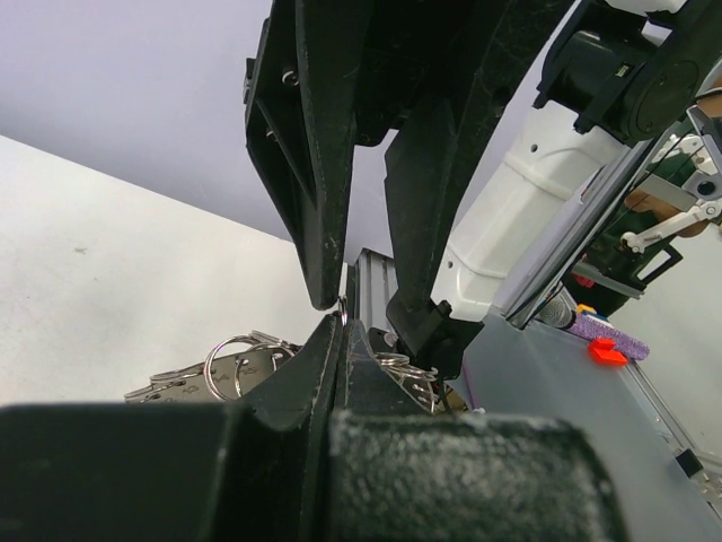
Operator: point (554, 388) or point (555, 71) nearer to camera
Robot: Point (555, 71)
Operator: point (159, 20) or point (571, 388) nearer to camera
Robot: Point (159, 20)
Operator: point (572, 145) or point (636, 439) nearer to camera
Robot: Point (572, 145)
